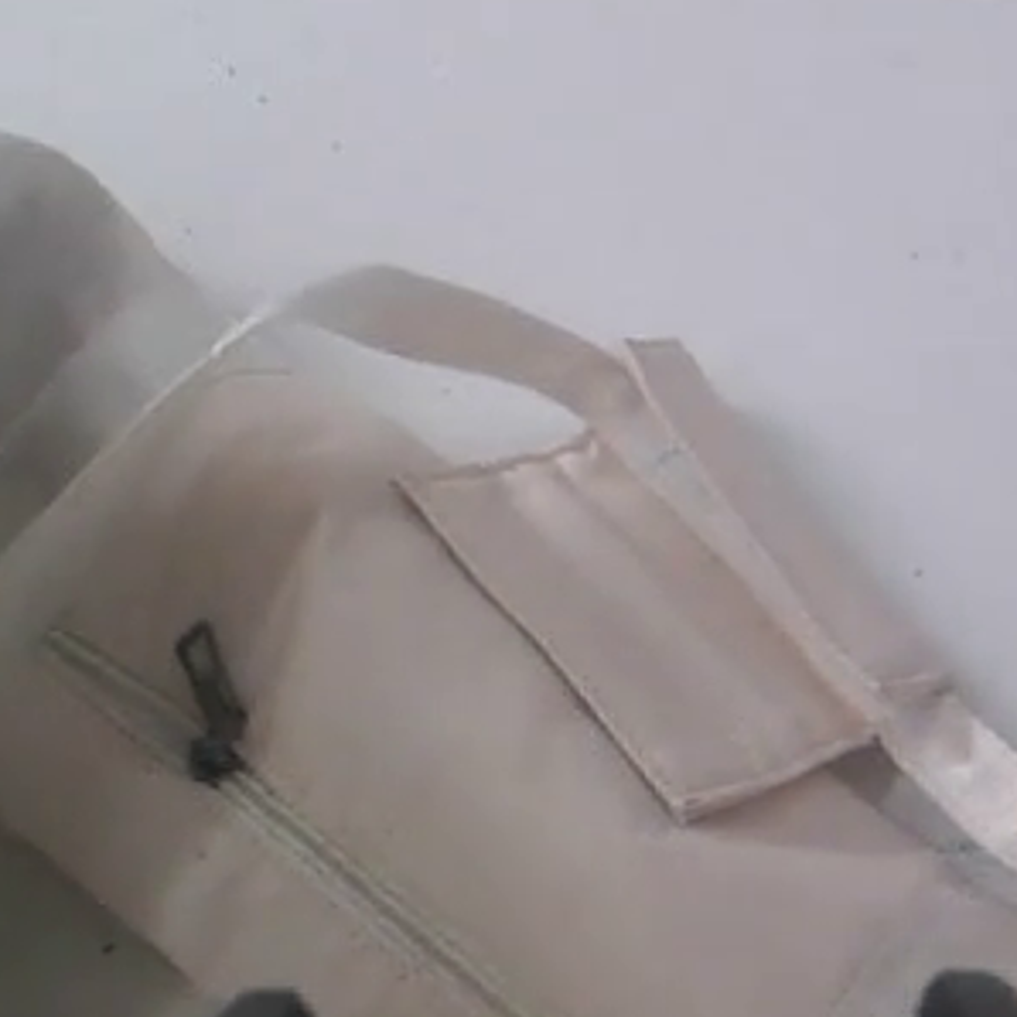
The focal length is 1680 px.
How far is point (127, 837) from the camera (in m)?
0.347
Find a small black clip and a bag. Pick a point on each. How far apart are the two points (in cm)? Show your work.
Small black clip: at (216, 755), depth ~ 34.5 cm
Bag: at (25, 697), depth ~ 35.1 cm
Offset in the image plane ~ 4.2 cm
Depth offset = 35.1 - 34.5 = 0.6 cm
Straight-line distance = sqrt(offset in the image plane**2 + depth offset**2) = sqrt(4.2**2 + 0.6**2) = 4.2 cm
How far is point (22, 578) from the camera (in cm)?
33.9
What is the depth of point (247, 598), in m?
0.356
